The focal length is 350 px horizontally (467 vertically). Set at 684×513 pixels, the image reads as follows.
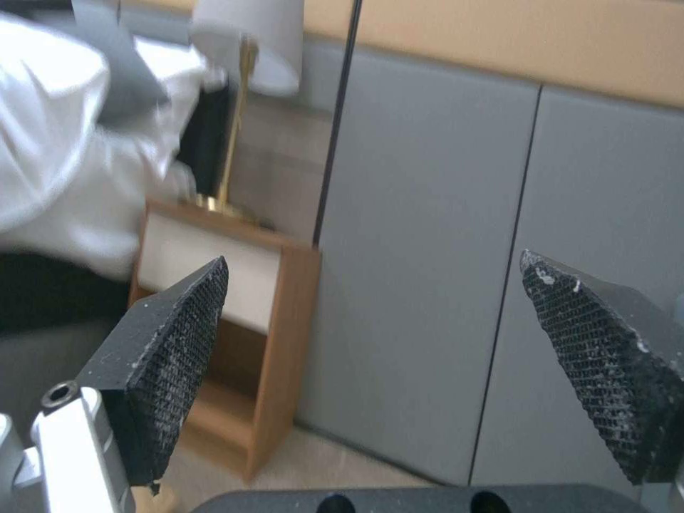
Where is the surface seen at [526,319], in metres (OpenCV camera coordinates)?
(0.506, 0.133, 0.948)

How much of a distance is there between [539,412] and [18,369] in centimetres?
120.2

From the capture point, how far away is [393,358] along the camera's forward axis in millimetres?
1013

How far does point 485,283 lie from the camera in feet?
3.18

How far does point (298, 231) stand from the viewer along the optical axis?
107.6cm

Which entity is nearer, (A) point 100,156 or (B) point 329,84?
(A) point 100,156

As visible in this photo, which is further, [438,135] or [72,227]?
[438,135]

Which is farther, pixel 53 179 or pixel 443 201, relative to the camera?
pixel 443 201

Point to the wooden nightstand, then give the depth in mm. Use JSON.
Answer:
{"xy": [236, 342], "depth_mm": 1096}

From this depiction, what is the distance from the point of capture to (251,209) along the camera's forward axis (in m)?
1.11

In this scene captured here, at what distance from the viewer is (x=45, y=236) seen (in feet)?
2.08

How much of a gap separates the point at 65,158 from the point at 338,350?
2.399 feet

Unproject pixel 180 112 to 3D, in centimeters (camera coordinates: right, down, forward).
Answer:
(-46.7, -31.0, 100.1)

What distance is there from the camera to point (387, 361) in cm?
101.5

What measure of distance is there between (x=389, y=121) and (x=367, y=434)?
2.289 ft

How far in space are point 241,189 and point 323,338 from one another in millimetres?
443

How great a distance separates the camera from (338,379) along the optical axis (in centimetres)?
104.1

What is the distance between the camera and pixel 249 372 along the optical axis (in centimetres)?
108.6
